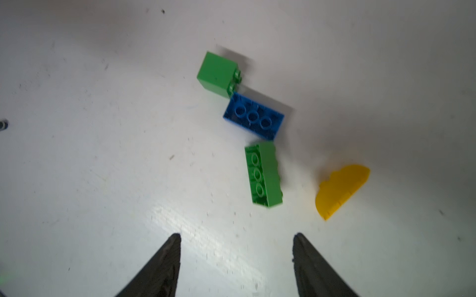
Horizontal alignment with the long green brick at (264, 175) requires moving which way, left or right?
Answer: Right, I think.
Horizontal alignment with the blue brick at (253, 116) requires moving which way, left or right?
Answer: Right, I think.
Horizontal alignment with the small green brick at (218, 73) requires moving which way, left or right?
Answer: Left, I think.
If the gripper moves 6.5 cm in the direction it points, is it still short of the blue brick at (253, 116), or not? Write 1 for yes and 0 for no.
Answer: 1
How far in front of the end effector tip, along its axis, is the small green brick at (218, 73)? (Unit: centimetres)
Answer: It's 14.0 cm.
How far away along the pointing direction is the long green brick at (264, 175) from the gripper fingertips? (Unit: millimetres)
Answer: 80 mm from the fingertips.
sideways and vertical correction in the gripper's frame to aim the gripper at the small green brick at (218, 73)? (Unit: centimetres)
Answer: It's 2.2 cm to the left and 7.3 cm up in the gripper's frame.
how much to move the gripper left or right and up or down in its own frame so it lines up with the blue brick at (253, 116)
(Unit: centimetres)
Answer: To line the gripper up with the blue brick at (253, 116) in its own frame, it should move 1.8 cm to the right and 3.0 cm up.
